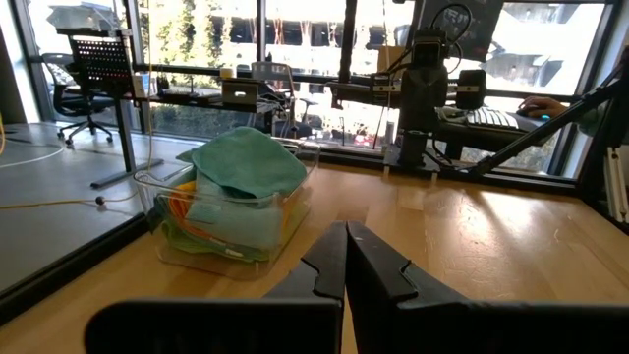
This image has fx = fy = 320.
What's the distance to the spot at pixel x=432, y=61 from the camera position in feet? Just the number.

1.8

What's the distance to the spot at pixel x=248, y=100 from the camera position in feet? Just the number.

7.2

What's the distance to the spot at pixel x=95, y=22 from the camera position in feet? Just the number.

8.9

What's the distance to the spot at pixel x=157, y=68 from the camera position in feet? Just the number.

9.9

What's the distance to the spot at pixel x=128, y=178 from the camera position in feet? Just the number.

8.8

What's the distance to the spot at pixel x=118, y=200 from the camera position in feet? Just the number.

7.6

